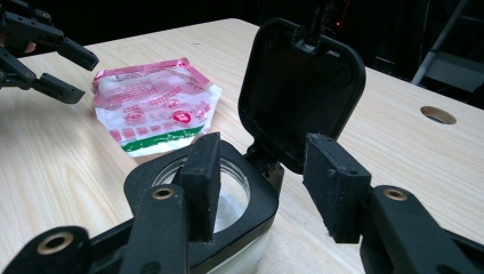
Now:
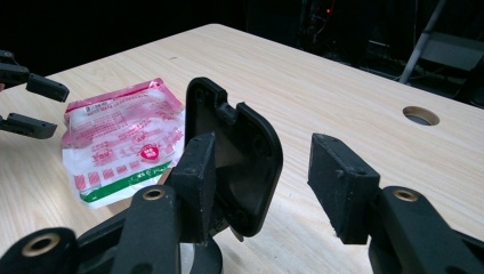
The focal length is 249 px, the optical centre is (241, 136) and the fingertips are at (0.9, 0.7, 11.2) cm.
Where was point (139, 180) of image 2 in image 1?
[173, 139]
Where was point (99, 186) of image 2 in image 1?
[135, 140]
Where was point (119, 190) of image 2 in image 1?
[154, 144]
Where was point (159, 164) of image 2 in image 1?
[191, 128]
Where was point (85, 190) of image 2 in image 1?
[120, 141]
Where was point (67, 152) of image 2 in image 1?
[100, 111]
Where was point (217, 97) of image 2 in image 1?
[295, 34]
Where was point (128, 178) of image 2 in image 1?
[162, 136]
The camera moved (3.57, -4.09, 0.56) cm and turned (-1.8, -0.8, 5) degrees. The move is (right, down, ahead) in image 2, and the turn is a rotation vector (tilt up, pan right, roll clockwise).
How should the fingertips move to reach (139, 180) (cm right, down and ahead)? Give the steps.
Match in image 1: (173, 139)
Lens distortion: small
Without the rotation = (173, 139) rotated by (1.8, 0.8, -5) degrees = (177, 137)
Parallax in y = 137 − 180 = -43 px
Pixels from centre = 137 − 136 = 1 px
Depth = (focal length × move down − pixels from centre × move ahead) ÷ parallax = (249 × (-4.09) − 1 × 0.56) ÷ (-43) = (-1018.41 − 0.56) ÷ (-43) = -1018.97 ÷ (-43) = 23.7 cm
Right of the camera = (x − centre x) × depth ÷ focal length = (139 − 241) × 23.7 ÷ 249 = -9.7 cm
Down from the camera = (y − centre y) × depth ÷ focal length = (180 − 136) × 23.7 ÷ 249 = 4.2 cm
Offset = (right, down, depth) − fingertips = (-9.7, 4.2, 23.7) − (0.9, 0.7, 11.2) = (-10.6, 3.5, 12.5) cm
Is that point where the fingertips would close? no
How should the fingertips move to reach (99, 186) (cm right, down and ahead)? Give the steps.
Match in image 1: (135, 140)
Lens distortion: small
Without the rotation = (135, 140) rotated by (1.8, 0.8, -5) degrees = (140, 141)
Parallax in y = 141 − 186 = -45 px
Pixels from centre = 141 − 136 = 5 px
Depth = (focal length × move down − pixels from centre × move ahead) ÷ parallax = (249 × (-4.09) − 5 × 0.56) ÷ (-45) = (-1018.41 − 2.8) ÷ (-45) = -1021.21 ÷ (-45) = 22.7 cm
Right of the camera = (x − centre x) × depth ÷ focal length = (99 − 241) × 22.7 ÷ 249 = -12.9 cm
Down from the camera = (y − centre y) × depth ÷ focal length = (186 − 136) × 22.7 ÷ 249 = 4.6 cm
Offset = (right, down, depth) − fingertips = (-12.9, 4.6, 22.7) − (0.9, 0.7, 11.2) = (-13.8, 3.9, 11.5) cm
Is that point where the fingertips would close? no
